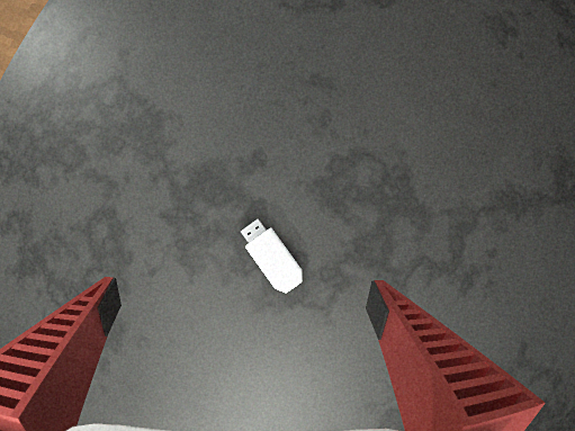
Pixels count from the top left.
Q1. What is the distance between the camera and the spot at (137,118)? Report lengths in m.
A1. It's roughly 0.237 m from the lens.

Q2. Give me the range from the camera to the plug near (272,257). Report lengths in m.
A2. 0.223 m or so.

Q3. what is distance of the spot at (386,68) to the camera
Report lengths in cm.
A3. It's about 24.0 cm away.

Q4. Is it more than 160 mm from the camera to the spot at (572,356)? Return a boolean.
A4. True

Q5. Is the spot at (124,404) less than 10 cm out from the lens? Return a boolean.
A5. False

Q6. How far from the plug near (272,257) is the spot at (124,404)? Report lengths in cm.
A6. Roughly 15.7 cm.

